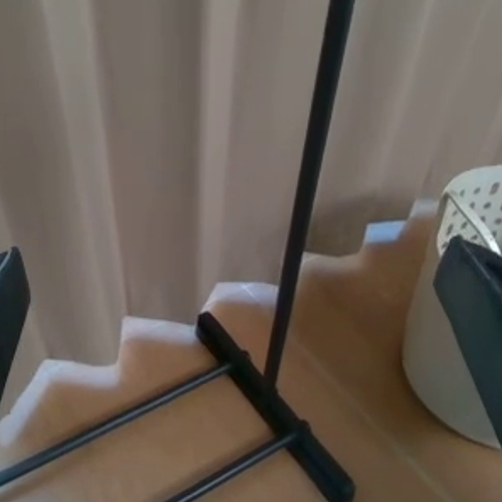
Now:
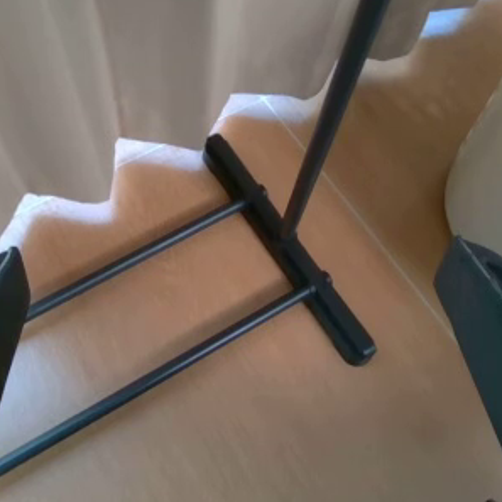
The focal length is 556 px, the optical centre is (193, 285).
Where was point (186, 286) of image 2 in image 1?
[182, 436]
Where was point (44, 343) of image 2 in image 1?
[56, 488]
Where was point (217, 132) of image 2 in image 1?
[206, 311]
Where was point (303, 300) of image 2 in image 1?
[286, 446]
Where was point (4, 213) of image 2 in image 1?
[24, 377]
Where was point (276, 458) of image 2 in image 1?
out of view
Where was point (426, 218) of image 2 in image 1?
[389, 377]
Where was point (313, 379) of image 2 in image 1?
out of view
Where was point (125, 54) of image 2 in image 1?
[134, 247]
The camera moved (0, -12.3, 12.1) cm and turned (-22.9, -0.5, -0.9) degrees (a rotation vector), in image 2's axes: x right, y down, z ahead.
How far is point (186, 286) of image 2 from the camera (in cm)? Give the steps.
In image 1: (182, 436)
Lens distortion: small
With the camera's turn undone = (182, 436) rotated by (22.9, 0.5, 0.9) degrees = (187, 210)
Parallax in y = 210 - 286 = -76 px
Pixels from centre = 210 - 285 = -75 px
Depth = (focal length · move down - pixels from centre · move ahead) / parallax = (556 · (-12.3) - (-75) · 12.1) / (-76) = (-6838.8 - (-907.5)) / (-76) = -5931.3 / (-76) = 78.0 cm
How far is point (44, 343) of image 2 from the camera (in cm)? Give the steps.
In image 1: (56, 488)
Lens distortion: small
With the camera's turn undone = (56, 488) rotated by (22.9, 0.5, 0.9) degrees = (68, 255)
Parallax in y = 255 - 343 = -88 px
Pixels from centre = 255 - 285 = -30 px
Depth = (focal length · move down - pixels from centre · move ahead) / parallax = (556 · (-12.3) - (-30) · 12.1) / (-88) = (-6838.8 - (-363)) / (-88) = -6475.8 / (-88) = 73.6 cm
